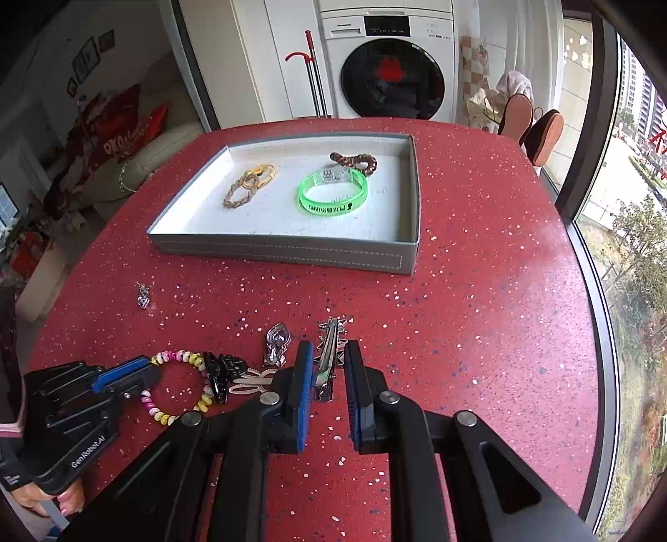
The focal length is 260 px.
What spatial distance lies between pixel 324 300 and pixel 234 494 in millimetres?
167

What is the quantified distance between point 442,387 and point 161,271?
0.301 m

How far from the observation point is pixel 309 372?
9.0 centimetres

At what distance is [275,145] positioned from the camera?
0.339 metres

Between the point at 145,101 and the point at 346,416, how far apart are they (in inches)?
84.88

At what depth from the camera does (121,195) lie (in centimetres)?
94.6

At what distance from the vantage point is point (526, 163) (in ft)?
0.935

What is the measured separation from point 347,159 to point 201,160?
32.2 cm

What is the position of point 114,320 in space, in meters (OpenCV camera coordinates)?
(-0.252, 0.042, 0.225)

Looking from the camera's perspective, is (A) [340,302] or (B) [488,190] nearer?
(A) [340,302]

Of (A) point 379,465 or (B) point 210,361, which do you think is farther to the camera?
(B) point 210,361

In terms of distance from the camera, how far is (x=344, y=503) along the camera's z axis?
11.4cm

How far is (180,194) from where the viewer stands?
28.9 cm

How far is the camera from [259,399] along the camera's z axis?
7.3 cm

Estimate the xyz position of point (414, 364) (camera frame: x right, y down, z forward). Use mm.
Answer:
(59, 54, 161)

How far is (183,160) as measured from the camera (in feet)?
1.523

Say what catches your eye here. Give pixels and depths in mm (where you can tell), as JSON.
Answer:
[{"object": "brown braided band", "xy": [357, 161]}, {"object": "flat pale clip", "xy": [250, 384], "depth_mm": 162}, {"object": "silver spiked hair clip", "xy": [329, 346], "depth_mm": 123}, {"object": "grey tray", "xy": [292, 252], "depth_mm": 212}, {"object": "green bangle", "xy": [334, 194]}, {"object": "silver charm", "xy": [276, 344], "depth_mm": 179}]

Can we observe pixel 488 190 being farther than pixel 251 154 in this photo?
No
